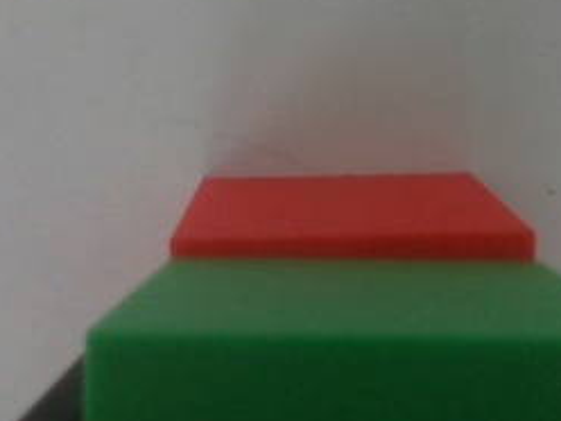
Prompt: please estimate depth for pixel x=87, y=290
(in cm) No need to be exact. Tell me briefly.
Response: The estimated depth of pixel x=87, y=290 from the camera is 18 cm.

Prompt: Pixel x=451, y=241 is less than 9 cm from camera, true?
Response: No.

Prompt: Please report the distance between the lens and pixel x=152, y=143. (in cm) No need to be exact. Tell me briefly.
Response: The camera sees pixel x=152, y=143 at a depth of 18 cm.

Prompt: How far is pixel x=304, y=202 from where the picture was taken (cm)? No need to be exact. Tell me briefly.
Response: The z-distance from the camera to pixel x=304, y=202 is 17 cm.

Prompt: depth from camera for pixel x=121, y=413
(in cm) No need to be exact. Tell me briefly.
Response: Looking through the camera, pixel x=121, y=413 is about 10 cm away.

